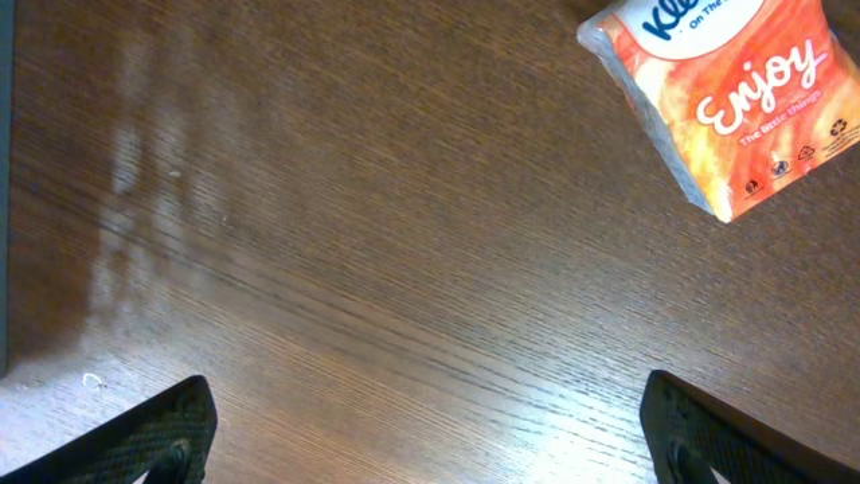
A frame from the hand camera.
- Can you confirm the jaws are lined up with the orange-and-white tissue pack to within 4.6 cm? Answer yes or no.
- no
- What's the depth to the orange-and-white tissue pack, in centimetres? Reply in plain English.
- The estimated depth of the orange-and-white tissue pack from the camera is 11.5 cm.
